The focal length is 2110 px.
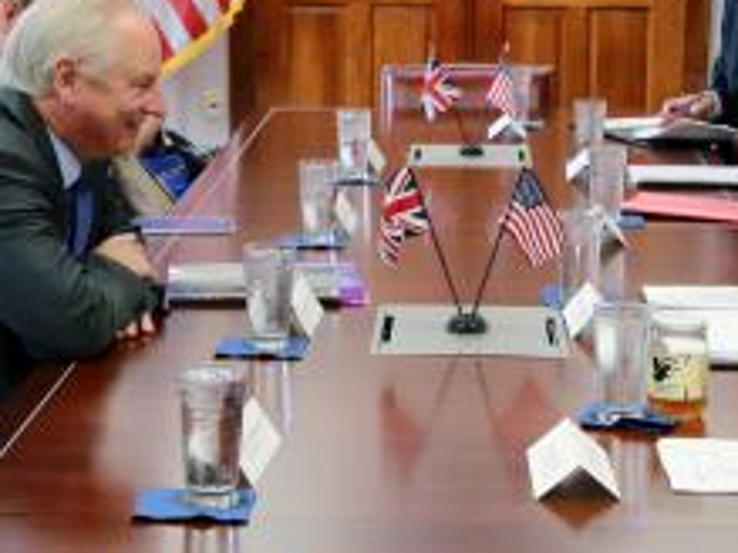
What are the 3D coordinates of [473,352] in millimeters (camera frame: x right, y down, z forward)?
(144, 104, 2901)

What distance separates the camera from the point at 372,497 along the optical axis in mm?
2227

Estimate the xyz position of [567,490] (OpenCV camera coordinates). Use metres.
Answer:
(0.21, 0.23, 2.23)

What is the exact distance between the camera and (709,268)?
3.53m

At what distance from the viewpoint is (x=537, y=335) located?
9.83 ft

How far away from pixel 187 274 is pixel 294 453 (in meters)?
1.00

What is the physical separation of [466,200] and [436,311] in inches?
43.1

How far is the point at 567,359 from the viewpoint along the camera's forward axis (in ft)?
9.36

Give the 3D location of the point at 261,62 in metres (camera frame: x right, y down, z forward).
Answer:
(-0.43, -0.86, 8.51)

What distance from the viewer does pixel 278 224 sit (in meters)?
4.03

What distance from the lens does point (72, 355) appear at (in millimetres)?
2929

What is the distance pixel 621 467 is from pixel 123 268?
0.98m

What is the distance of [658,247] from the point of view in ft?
12.3

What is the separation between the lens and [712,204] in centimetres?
416

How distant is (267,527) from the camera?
6.97ft

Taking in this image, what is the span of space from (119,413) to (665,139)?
9.56 ft

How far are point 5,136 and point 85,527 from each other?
42.8 inches

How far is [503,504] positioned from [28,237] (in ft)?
3.52
